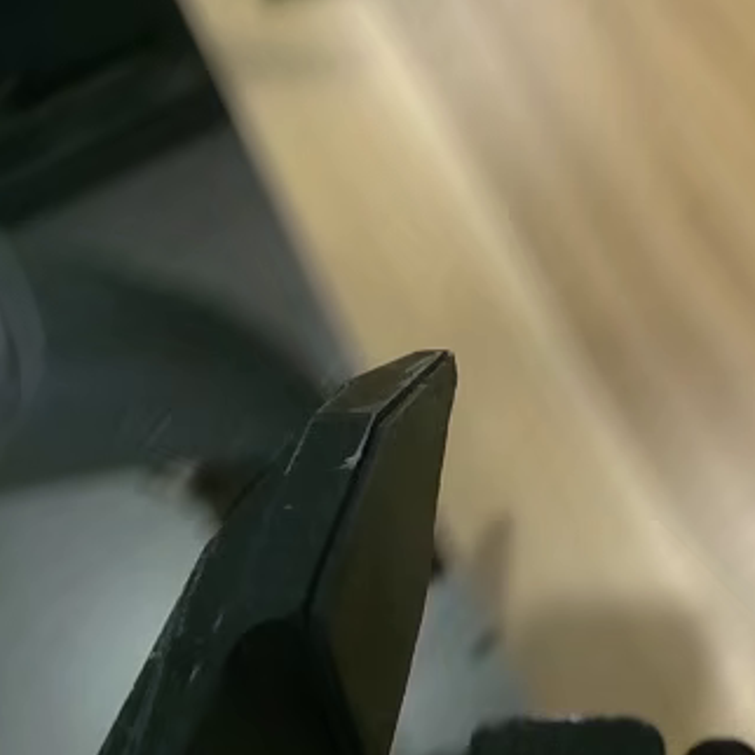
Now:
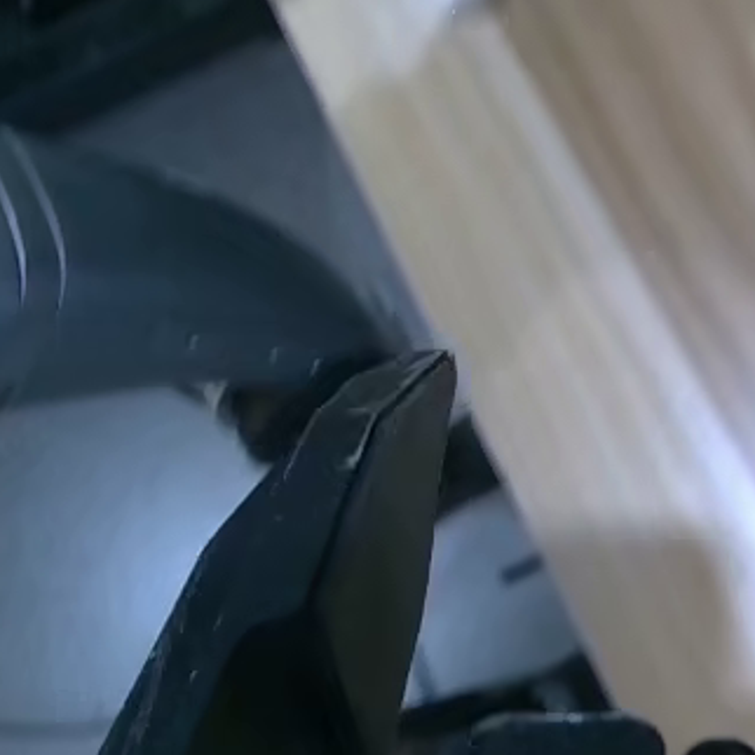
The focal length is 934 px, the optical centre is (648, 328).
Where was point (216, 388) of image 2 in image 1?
[184, 468]
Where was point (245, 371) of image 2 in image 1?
[211, 452]
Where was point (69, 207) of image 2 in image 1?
[41, 298]
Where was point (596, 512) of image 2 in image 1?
[546, 586]
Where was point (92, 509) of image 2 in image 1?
[57, 593]
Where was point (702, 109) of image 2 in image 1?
[643, 200]
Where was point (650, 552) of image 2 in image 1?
[598, 623]
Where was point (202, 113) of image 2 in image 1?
[176, 194]
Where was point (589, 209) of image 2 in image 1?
[538, 296]
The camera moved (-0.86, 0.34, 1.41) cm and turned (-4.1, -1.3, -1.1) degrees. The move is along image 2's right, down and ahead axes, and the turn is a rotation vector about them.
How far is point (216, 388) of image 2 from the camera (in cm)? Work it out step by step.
Match in image 1: (184, 468)
Lens distortion: small
Without the rotation = (184, 468) rotated by (4.1, 1.3, 1.1) degrees = (212, 391)
Disparity in x = 212 - 216 = -4 px, too small to triangulate
Depth by eye ≈ 43.5 cm
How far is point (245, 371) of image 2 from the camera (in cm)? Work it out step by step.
Match in image 1: (211, 452)
Lens distortion: small
Without the rotation = (211, 452) rotated by (4.1, 1.3, 1.1) degrees = (238, 376)
Disparity in x = 238 - 245 = -7 px, too small to triangulate
Depth by eye ≈ 41.7 cm
